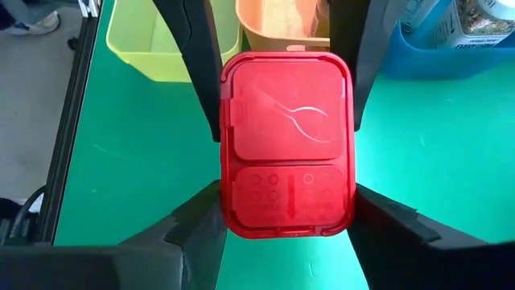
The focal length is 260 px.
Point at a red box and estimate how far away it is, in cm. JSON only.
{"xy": [286, 121], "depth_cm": 9.0}
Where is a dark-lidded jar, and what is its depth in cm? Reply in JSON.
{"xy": [476, 23], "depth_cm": 21.6}
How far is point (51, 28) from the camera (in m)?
1.238
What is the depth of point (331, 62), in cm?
9.2
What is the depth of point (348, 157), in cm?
9.1
